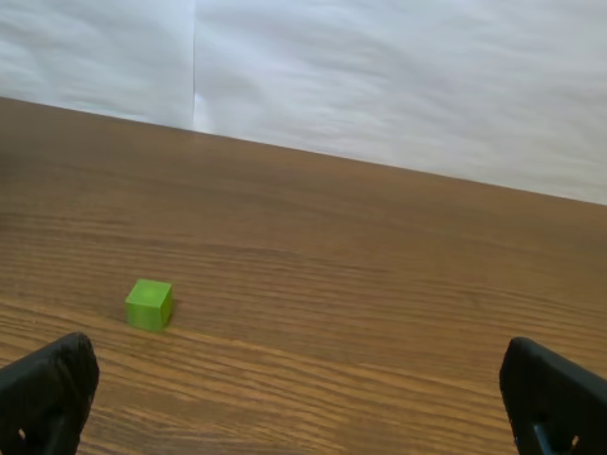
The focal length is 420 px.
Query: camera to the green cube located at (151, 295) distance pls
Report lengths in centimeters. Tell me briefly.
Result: The green cube located at (151, 295) appears at a camera distance of 31.2 cm.
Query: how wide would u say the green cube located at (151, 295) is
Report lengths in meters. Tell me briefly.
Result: Measured across, the green cube located at (151, 295) comes to 0.031 m.
